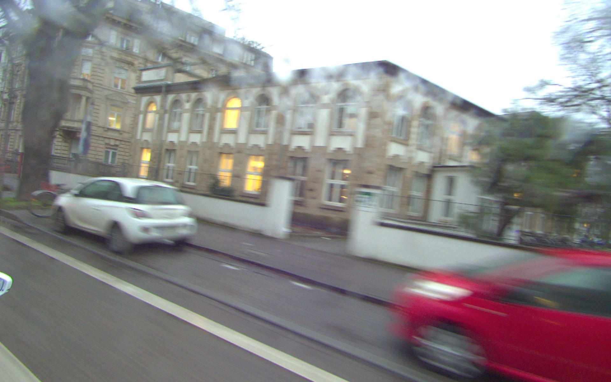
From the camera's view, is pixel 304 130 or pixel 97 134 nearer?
pixel 304 130

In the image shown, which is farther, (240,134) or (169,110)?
(169,110)

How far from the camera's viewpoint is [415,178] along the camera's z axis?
55.7 ft

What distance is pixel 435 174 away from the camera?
679 inches

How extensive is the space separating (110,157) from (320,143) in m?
26.3

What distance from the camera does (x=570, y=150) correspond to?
36.1 ft

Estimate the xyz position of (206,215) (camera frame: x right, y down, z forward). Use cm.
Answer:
(-378, 58, 1178)

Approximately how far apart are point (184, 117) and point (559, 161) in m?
21.2

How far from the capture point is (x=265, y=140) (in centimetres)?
1839

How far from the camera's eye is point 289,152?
1741cm

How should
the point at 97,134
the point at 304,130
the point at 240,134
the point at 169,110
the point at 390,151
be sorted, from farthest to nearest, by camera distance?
the point at 97,134 → the point at 169,110 → the point at 240,134 → the point at 304,130 → the point at 390,151

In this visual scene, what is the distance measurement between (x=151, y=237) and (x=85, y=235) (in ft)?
7.74

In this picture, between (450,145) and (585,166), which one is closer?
(585,166)

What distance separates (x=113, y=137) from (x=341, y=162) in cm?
2709

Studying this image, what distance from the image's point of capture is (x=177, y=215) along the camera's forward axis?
7.04 m

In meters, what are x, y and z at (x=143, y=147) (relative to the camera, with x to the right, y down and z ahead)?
(-12.73, -3.90, 24.38)

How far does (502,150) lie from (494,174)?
32.7 inches

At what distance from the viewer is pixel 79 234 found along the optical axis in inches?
300

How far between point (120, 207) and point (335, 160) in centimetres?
1132

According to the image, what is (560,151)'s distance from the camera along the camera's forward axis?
35.3 feet

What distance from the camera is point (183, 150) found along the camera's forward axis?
22.0 m

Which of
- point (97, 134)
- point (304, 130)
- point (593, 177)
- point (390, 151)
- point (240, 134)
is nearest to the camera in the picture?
point (593, 177)

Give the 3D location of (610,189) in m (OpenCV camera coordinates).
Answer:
(10.10, -0.33, 10.44)
